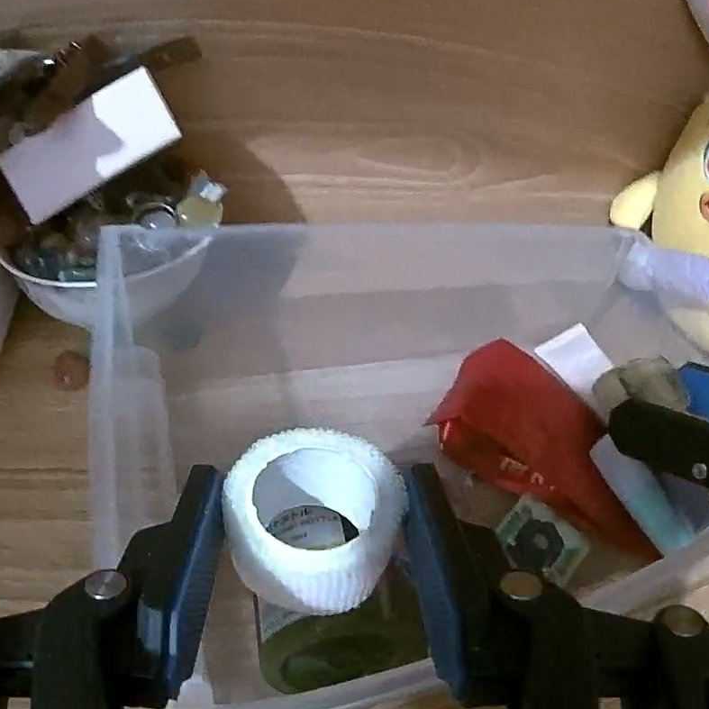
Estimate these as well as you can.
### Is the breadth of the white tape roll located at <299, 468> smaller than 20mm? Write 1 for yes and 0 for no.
0

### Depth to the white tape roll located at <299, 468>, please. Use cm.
About 12.1cm.

